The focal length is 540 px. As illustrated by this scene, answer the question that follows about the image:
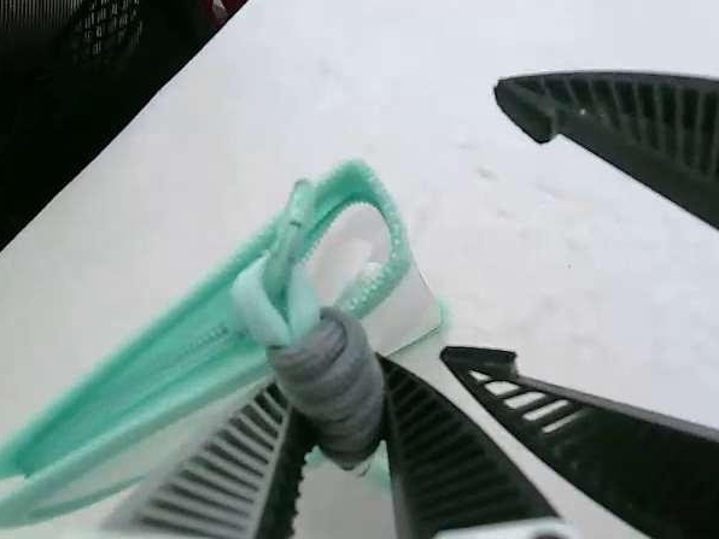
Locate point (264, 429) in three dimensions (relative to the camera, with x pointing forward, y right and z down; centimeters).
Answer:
(10.4, -1.8, 3.0)

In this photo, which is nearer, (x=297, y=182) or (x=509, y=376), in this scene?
(x=509, y=376)

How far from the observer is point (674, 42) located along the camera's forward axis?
0.35 meters

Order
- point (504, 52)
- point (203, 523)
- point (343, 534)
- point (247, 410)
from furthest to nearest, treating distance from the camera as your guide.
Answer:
point (504, 52)
point (343, 534)
point (247, 410)
point (203, 523)

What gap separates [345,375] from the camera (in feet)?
0.33

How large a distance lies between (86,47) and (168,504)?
75.9cm

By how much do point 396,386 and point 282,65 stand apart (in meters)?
0.38

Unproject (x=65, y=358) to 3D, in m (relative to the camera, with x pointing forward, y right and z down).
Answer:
(0.388, -0.207, 0.063)

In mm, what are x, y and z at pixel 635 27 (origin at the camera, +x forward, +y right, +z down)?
(365, 184, -162)

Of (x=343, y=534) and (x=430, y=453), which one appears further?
(x=343, y=534)

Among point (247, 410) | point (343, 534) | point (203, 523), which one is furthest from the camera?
point (343, 534)

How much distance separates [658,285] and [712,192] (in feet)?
0.72

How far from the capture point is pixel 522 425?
10.5 cm

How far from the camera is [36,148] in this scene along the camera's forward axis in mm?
712

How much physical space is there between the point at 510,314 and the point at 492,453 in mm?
229

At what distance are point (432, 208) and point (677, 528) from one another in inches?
10.90

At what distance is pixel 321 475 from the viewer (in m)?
0.31

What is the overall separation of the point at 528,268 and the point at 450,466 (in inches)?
9.71

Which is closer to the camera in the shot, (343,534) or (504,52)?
(343,534)

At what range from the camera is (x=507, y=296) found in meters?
0.32

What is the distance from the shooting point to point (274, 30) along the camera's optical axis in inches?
18.12

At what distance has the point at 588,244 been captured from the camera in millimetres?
316

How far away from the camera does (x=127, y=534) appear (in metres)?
0.07
